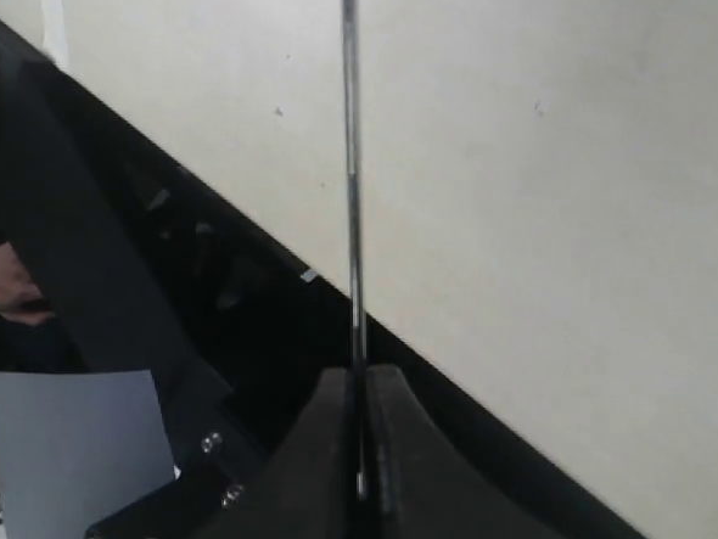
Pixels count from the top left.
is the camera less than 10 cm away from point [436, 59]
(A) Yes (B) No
B
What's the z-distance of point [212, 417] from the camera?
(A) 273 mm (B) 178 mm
A
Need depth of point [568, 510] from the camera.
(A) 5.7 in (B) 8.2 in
B
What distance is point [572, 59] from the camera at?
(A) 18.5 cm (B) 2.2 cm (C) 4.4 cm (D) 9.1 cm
A
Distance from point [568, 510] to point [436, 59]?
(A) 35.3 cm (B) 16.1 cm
B
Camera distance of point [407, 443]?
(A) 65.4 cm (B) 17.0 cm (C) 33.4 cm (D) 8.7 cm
D
